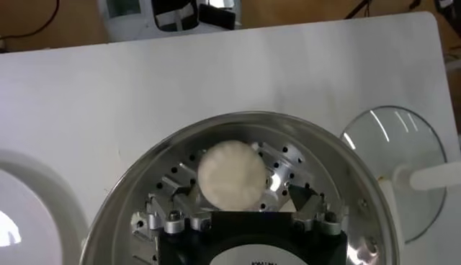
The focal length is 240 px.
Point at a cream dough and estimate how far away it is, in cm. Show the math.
Position in the image: (233, 175)
Endpoints: (198, 175), (266, 175)
Apparent size = 266 - 198 = 68 px
Physical size ≈ 7.3 cm
Distance = focal length × physical size / apparent size = 240 × 7.3 / 68 = 25.8 cm
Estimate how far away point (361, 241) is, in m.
0.279
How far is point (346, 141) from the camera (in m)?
0.485
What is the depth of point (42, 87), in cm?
37.6
